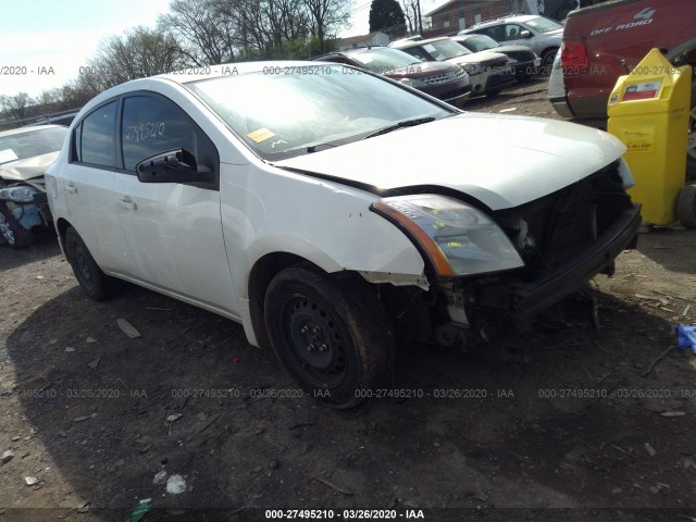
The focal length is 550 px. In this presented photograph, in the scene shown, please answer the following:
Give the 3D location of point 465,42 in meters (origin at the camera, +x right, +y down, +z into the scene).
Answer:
(3.27, -6.05, 15.24)

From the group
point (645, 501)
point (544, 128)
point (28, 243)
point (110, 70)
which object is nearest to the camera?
point (645, 501)

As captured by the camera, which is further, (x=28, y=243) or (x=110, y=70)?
(x=110, y=70)

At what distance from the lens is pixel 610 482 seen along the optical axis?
7.13 feet

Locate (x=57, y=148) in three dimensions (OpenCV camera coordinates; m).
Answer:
(-4.63, -1.79, 8.76)

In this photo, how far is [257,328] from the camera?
3.08 metres

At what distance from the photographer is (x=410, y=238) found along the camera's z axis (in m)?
2.20

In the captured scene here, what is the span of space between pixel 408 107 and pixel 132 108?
75.0 inches

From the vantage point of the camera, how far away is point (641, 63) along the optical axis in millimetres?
4383

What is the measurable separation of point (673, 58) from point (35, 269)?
7364 millimetres

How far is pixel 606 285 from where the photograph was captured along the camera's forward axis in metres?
3.75

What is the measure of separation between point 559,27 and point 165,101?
1575 cm

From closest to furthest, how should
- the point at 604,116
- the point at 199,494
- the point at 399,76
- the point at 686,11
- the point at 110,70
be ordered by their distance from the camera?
the point at 199,494 < the point at 686,11 < the point at 604,116 < the point at 399,76 < the point at 110,70

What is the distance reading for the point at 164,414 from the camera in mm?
3225

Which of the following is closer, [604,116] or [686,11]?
[686,11]

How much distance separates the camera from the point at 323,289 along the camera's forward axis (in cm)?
253

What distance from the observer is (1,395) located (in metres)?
3.82

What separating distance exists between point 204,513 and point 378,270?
51.9 inches

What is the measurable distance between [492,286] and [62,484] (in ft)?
7.67

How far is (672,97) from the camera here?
13.5 feet

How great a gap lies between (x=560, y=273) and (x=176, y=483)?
2058mm

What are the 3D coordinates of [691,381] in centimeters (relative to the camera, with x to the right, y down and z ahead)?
(167, 59, 268)

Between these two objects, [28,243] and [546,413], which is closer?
[546,413]
